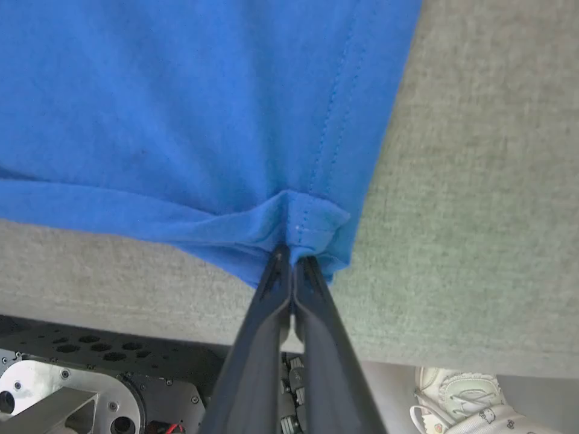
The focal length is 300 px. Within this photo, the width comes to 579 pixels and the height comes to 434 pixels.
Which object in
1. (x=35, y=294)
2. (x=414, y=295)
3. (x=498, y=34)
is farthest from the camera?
(x=35, y=294)

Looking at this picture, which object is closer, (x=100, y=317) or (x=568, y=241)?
(x=568, y=241)

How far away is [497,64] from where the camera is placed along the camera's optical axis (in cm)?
8.3

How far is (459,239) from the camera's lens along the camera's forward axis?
0.320ft

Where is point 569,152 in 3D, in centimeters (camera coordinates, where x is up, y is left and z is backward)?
(2.0, -8.4, -8.6)

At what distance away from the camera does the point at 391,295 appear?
105 millimetres

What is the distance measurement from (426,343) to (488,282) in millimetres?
32

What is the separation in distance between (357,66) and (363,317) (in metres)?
0.085

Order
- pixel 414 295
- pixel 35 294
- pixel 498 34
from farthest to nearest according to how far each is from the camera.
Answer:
1. pixel 35 294
2. pixel 414 295
3. pixel 498 34

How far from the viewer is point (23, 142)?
104 millimetres

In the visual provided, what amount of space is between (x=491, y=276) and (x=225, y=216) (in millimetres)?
92

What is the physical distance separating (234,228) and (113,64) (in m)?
0.064

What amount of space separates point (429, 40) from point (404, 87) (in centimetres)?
1.4

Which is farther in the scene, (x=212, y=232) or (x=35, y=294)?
(x=35, y=294)

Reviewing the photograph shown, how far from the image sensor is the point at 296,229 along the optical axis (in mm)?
97

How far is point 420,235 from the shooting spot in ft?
0.324

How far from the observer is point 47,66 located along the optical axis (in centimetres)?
9.5

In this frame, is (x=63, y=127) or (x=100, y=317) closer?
(x=63, y=127)

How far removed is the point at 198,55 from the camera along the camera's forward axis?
3.55 inches

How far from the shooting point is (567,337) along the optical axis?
10.2 cm

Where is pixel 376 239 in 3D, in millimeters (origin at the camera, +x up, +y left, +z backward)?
(-8, -30, -101)

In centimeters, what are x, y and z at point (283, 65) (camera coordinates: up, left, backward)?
(4.6, 0.2, -8.9)

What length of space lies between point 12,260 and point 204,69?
114mm
